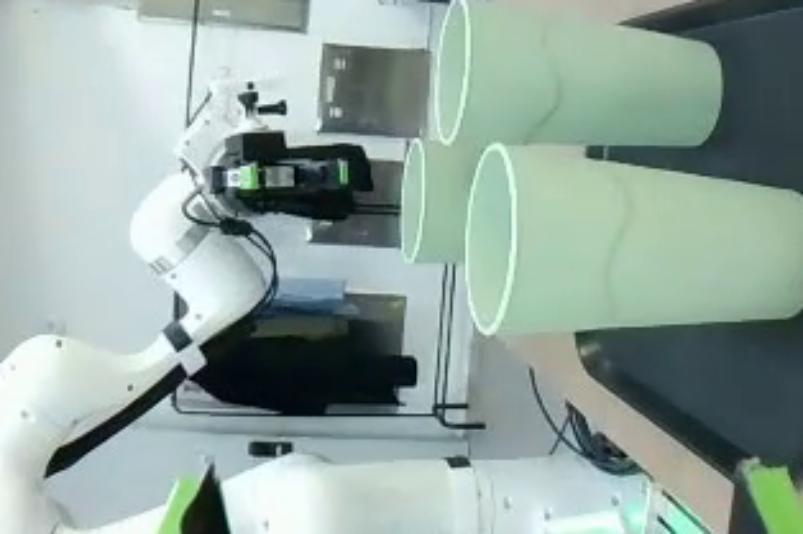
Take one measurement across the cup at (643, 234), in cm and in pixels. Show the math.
Physical span ≈ 7.0 cm
Edge pixels: (643, 169), (643, 325)
Span in the image = 325 - 169 = 156 px
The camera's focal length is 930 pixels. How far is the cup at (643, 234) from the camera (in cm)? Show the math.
Depth = focal length · physical span / span in the image = 930 · 7.0 / 156 = 41.7 cm
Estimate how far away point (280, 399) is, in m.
4.16
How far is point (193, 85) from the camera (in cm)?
409.4
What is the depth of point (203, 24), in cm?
406.9
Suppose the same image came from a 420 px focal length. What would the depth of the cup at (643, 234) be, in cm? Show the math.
Depth = focal length · physical span / span in the image = 420 · 7.0 / 156 = 18.8 cm
